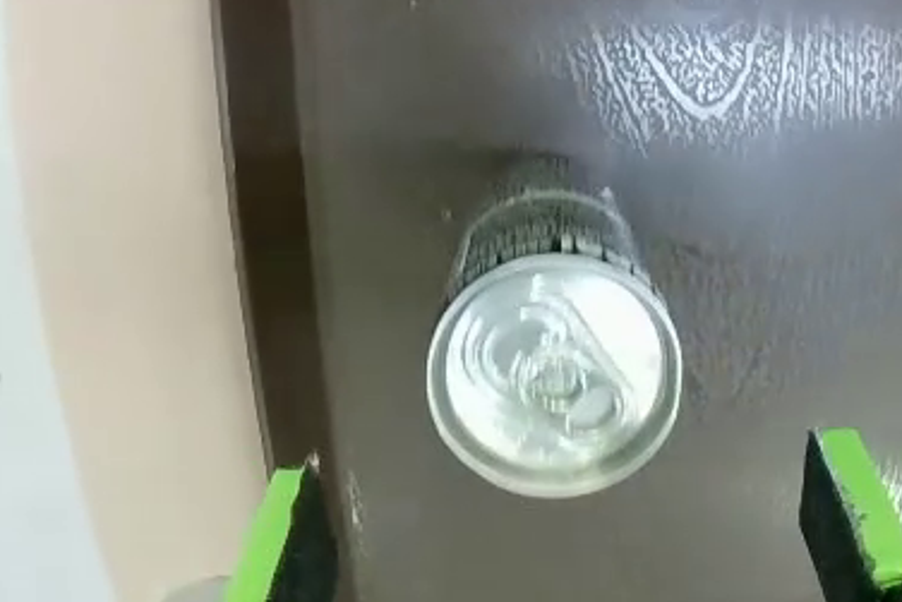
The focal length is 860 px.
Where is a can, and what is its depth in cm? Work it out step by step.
Location: (552, 353)
Edge pixels: (429, 389), (650, 286)
Apparent span = √((650 - 429)² + (389 - 286)²) = 244 px
Physical span ≈ 5.0 cm
Depth = focal length × physical span / apparent span = 860 × 5.0 / 244 = 17.6 cm
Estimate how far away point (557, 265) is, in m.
0.168
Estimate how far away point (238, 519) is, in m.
0.320
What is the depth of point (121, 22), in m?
0.267
